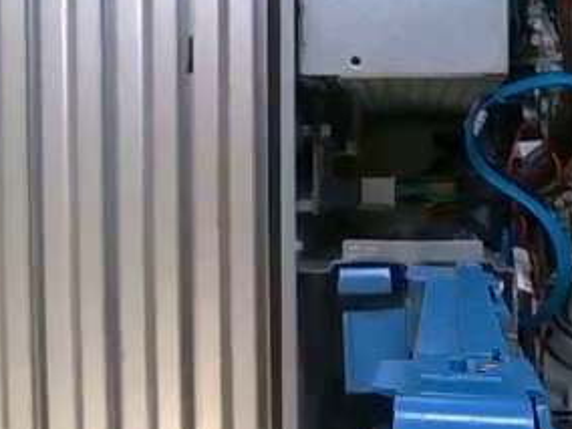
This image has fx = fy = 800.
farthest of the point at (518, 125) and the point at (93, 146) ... the point at (93, 146)
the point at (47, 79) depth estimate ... 42 centimeters
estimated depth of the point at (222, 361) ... 41 centimeters
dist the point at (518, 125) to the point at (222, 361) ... 19 centimeters
